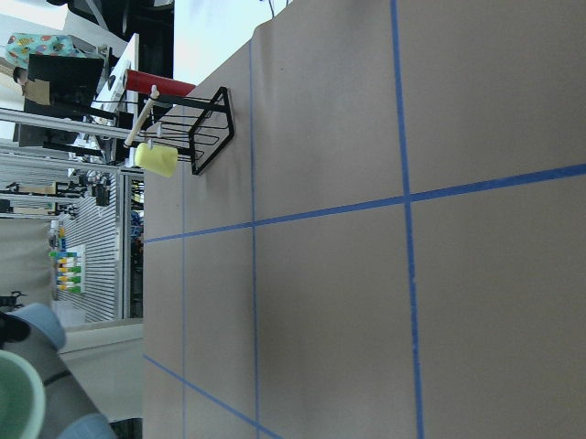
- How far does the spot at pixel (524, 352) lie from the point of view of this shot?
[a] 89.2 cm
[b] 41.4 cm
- b
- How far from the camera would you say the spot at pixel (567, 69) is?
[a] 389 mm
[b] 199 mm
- a
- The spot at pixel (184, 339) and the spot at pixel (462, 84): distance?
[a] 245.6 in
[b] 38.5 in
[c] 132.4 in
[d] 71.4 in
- b
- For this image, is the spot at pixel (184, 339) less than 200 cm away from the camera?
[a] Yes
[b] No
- a
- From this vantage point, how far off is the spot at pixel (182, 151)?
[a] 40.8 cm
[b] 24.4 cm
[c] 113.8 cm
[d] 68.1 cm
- c
